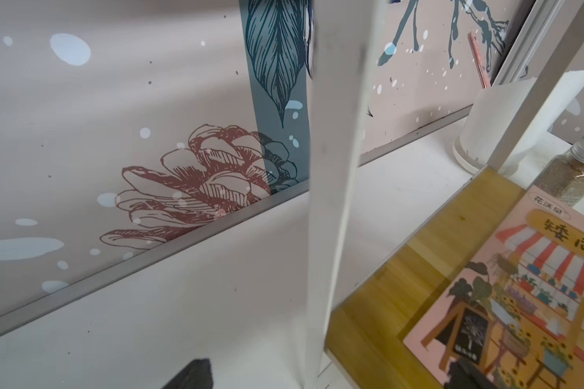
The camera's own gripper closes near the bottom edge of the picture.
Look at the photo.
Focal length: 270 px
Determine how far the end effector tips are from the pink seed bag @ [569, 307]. about 146 mm
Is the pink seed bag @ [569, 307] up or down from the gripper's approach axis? down
